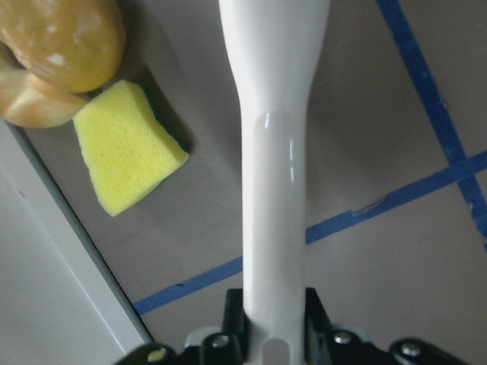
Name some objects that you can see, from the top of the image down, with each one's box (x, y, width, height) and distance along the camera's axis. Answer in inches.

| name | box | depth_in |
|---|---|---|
| glazed bread bun | [0, 0, 126, 93] | 7.4 |
| yellow sponge | [73, 81, 116, 135] | 8.0 |
| white tray | [0, 120, 148, 245] | 10.1 |

